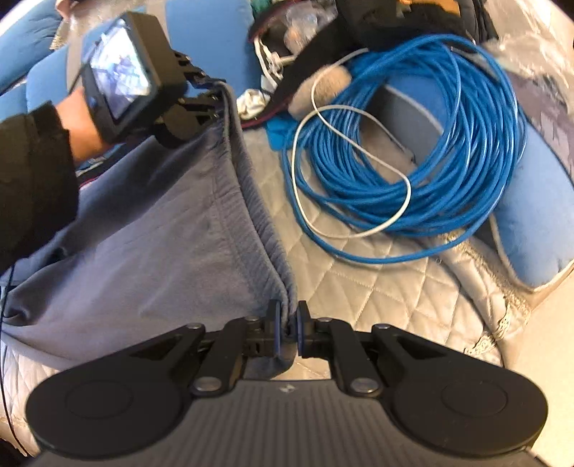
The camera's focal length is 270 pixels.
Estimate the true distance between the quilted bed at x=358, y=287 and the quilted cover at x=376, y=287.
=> That's roughly 0.017 m.
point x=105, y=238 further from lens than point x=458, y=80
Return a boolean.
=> true
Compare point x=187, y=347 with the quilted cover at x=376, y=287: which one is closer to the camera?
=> It looks like point x=187, y=347 is nearer.
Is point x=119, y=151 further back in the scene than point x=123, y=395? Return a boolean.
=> true
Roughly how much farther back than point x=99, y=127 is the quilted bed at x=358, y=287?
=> Estimated 0.102 m.
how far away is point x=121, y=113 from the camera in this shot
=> Maybe 0.130 m.
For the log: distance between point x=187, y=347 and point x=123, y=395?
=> Best guess: 0.027 m.
